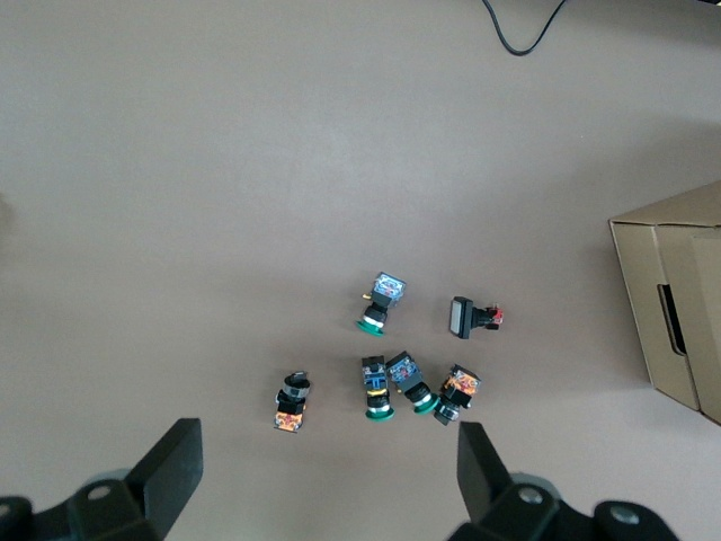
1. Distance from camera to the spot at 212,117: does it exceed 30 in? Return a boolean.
false
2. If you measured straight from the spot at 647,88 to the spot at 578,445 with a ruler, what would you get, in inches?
about 19.0 in
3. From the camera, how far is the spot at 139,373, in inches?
about 23.0 in
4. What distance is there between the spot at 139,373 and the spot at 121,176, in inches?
about 10.3 in
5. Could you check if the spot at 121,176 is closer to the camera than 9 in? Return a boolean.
false
